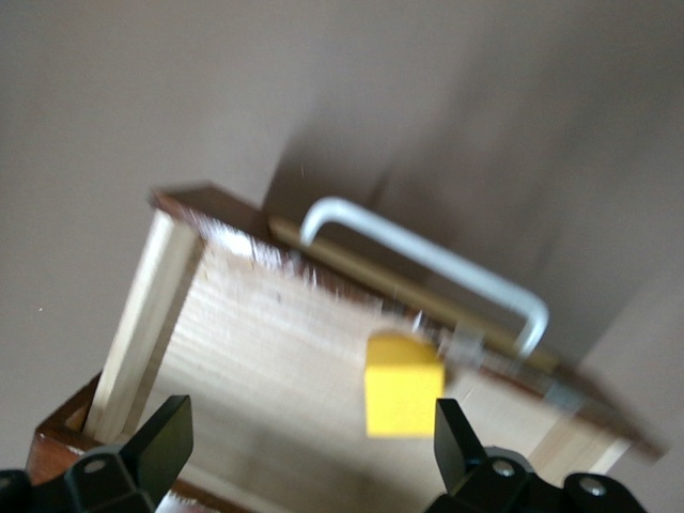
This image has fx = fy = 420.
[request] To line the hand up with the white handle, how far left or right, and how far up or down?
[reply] 0.8 cm to the right, 7.8 cm up
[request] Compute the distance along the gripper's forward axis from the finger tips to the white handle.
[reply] 10.0 cm
